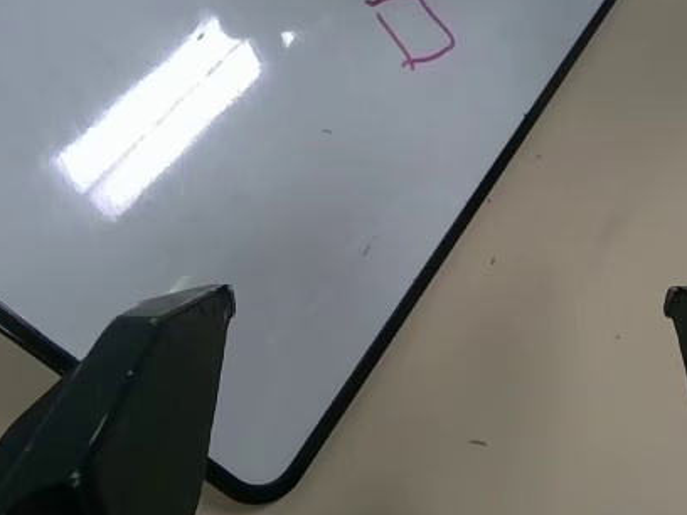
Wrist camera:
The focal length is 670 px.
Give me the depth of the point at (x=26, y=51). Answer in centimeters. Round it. Maybe 17 centimeters.
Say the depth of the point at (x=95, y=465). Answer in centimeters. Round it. Around 6 centimeters.
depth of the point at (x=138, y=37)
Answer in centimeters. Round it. About 19 centimeters from the camera.
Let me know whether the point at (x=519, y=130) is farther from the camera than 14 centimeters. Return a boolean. true
